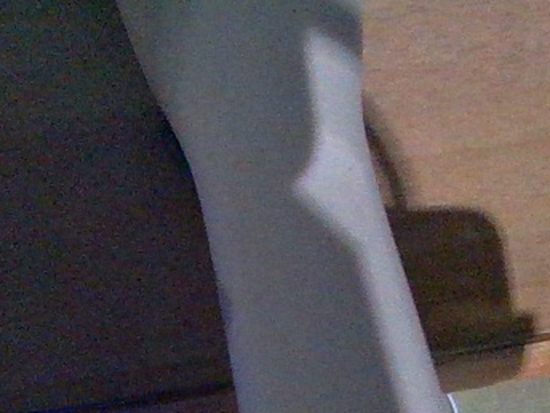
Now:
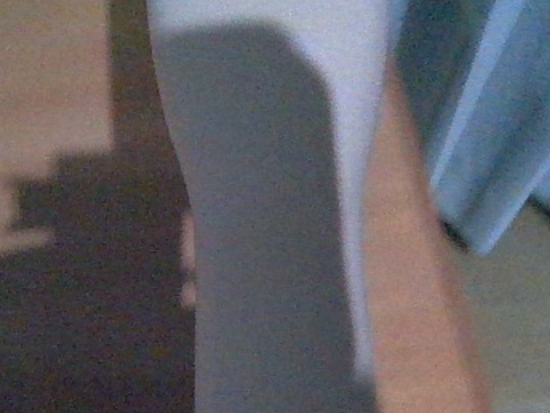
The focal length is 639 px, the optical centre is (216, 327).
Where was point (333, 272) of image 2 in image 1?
moved
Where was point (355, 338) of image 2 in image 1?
moved
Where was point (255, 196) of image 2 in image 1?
moved
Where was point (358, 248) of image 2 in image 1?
moved
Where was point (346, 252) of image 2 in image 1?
moved
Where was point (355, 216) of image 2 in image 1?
moved
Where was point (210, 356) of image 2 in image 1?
moved
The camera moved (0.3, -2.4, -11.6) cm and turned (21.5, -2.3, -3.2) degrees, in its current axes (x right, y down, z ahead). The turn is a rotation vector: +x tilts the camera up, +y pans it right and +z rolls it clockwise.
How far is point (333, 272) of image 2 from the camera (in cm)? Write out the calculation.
Same point in image 1: it moved, so can't triangulate
Estimated depth ≈ 8.2 cm
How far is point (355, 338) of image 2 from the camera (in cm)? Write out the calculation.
Same point in image 1: it moved, so can't triangulate
Estimated depth ≈ 8.1 cm
